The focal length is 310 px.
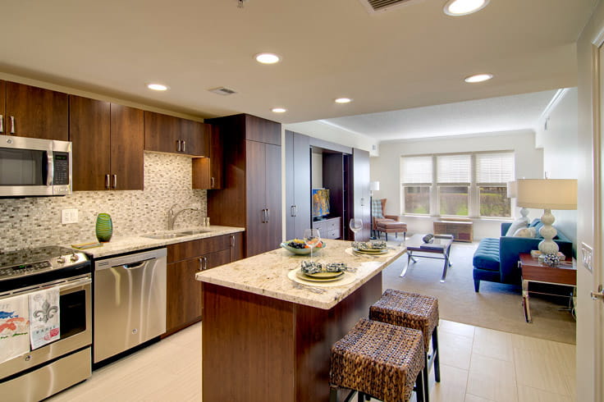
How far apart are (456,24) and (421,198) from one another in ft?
24.1

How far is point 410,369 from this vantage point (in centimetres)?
149

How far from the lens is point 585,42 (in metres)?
1.70

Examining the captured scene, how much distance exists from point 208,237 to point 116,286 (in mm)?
1000

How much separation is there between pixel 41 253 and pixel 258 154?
2353mm

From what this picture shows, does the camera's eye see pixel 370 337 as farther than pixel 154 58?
No

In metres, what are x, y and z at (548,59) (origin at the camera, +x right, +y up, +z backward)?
(1.75, 1.00, -2.20)

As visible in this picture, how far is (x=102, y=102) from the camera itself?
9.00 feet

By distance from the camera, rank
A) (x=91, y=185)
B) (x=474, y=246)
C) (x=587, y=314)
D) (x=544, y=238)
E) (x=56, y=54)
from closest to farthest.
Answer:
(x=587, y=314) → (x=56, y=54) → (x=91, y=185) → (x=544, y=238) → (x=474, y=246)

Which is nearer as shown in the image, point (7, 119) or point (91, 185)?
point (7, 119)

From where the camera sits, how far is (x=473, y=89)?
287 cm

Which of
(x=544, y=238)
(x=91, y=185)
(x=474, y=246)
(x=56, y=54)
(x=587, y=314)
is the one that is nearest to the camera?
(x=587, y=314)

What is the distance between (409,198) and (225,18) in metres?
7.94

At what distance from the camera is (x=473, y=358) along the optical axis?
2.57 meters

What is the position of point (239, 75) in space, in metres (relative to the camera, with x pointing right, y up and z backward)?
(-0.50, 1.01, -2.48)

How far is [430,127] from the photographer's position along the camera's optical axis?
22.3 ft

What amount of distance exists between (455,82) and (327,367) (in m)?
2.48

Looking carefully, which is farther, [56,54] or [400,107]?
[400,107]

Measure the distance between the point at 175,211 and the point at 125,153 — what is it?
0.97 m

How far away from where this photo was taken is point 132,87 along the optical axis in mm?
2762

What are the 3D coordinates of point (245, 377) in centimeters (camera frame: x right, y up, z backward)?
(-31, -97, -170)

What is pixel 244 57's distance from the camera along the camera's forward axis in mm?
2146

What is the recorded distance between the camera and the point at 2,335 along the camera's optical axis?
1896 mm
